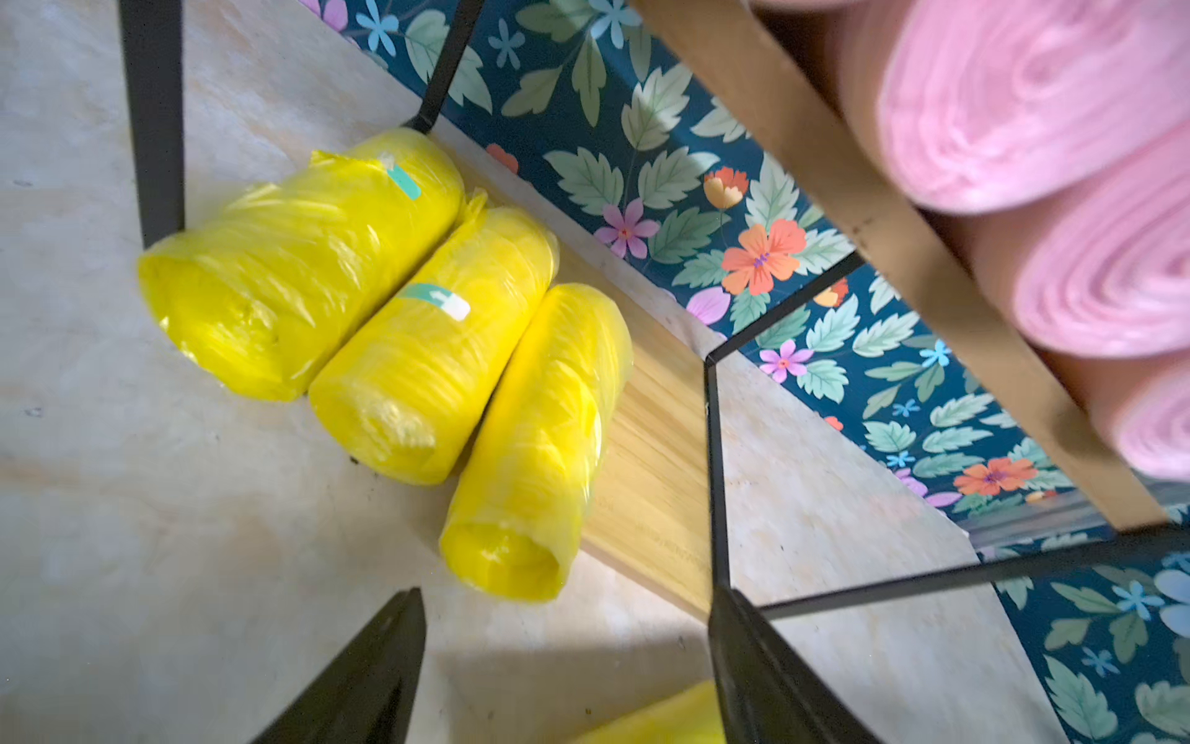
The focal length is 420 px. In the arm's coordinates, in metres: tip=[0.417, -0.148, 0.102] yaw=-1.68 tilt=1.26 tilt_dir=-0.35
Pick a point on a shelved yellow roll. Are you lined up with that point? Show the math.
Shelved yellow roll: at (522, 494)
Going straight down, the gripper lands at: (430, 665)
Error right in the picture ~ -0.002 m
Error up in the picture ~ 0.037 m
Picture right, in the arm's axes = (cos(yaw), sin(yaw)) = (cos(-1.68), sin(-1.68)) = (-0.109, -0.994)
Picture up, in the arm's axes = (-sin(yaw), cos(yaw)) = (0.994, -0.109)
Move = error right * picture right + error up * picture up = -0.002 * (-0.109, -0.994) + 0.037 * (0.994, -0.109) = (0.037, -0.002) m
Goal = tip + move = (0.417, -0.148) + (0.037, -0.002) = (0.454, -0.150) m
Length of the move = sqrt(0.037**2 + (-0.002)**2) = 0.037 m
Lined up (within 0.02 m)? 0.037 >= 0.02, so no
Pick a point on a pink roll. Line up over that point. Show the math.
Pink roll: at (993, 99)
Going straight down, the gripper lands at: (430, 665)
Error right in the picture ~ -0.003 m
Error up in the picture ~ 0.040 m
Picture right, in the arm's axes = (cos(yaw), sin(yaw)) = (cos(-1.68), sin(-1.68)) = (-0.109, -0.994)
Picture up, in the arm's axes = (-sin(yaw), cos(yaw)) = (0.994, -0.109)
Move = error right * picture right + error up * picture up = -0.003 * (-0.109, -0.994) + 0.040 * (0.994, -0.109) = (0.040, -0.001) m
Goal = tip + move = (0.417, -0.148) + (0.040, -0.001) = (0.457, -0.149) m
Length of the move = sqrt(0.040**2 + (-0.001)**2) = 0.040 m
Lined up to begin with (within 0.02 m)? 0.040 >= 0.02, so no
